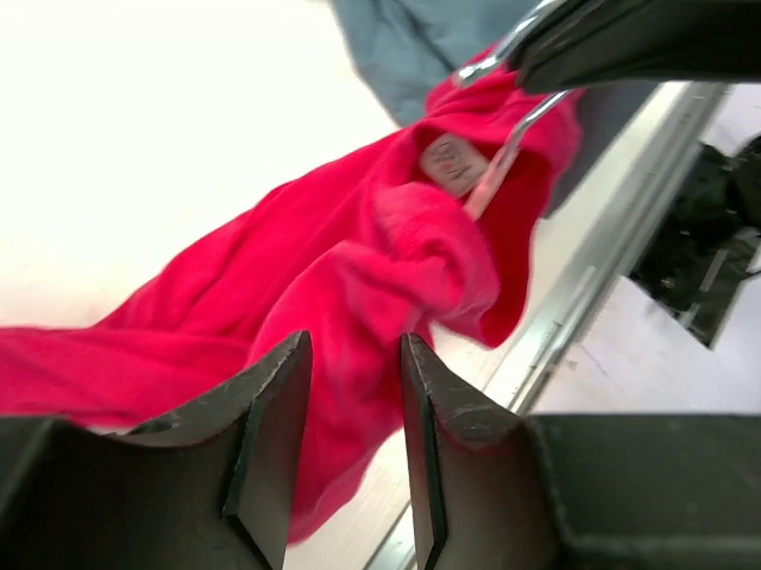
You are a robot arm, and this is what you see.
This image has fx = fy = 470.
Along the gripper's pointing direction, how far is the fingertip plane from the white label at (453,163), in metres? 0.072
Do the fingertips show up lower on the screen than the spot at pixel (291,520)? no
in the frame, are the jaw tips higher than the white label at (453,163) no
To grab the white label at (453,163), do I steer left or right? right
